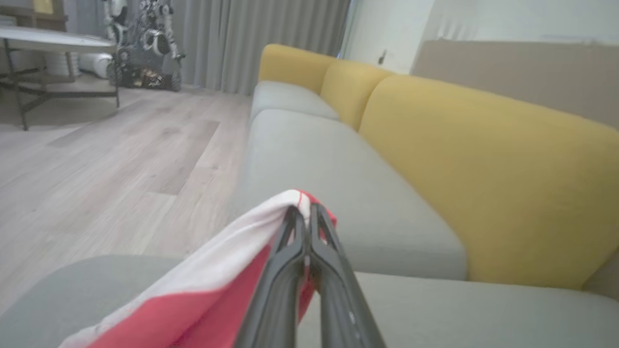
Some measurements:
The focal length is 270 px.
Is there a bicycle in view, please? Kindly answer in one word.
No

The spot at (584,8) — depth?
99 cm

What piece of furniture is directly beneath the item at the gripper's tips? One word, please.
Sofa

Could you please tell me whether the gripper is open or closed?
Closed, gripping fabric

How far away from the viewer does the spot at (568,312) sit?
44 cm

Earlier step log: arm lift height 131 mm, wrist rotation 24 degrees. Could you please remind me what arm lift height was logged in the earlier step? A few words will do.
131 mm

